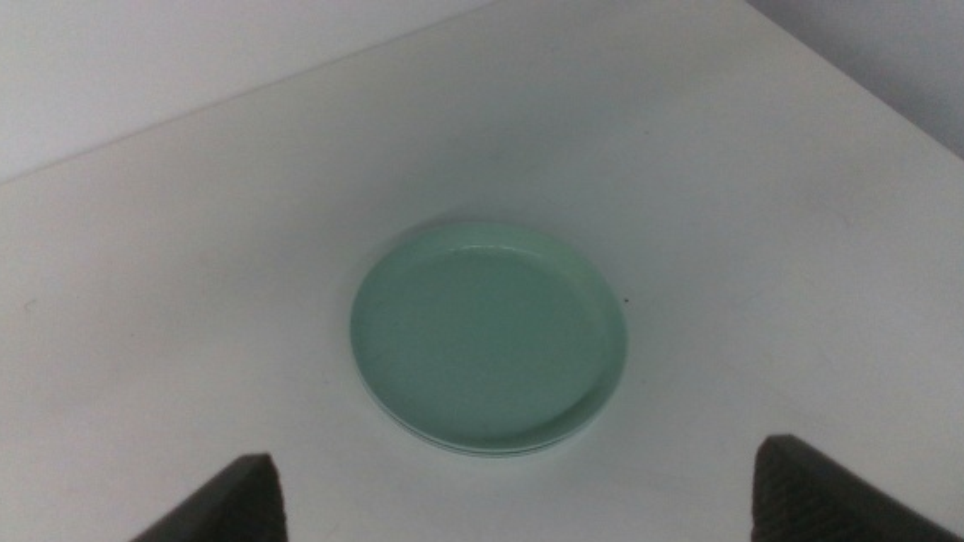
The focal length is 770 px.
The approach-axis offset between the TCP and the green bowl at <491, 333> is 41.0 cm.
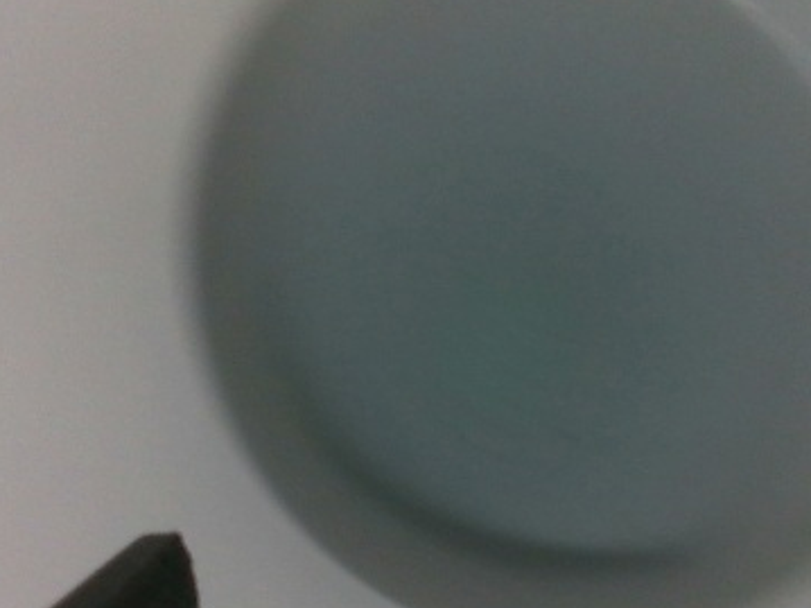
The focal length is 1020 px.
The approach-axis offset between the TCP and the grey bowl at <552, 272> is 15.0 cm.
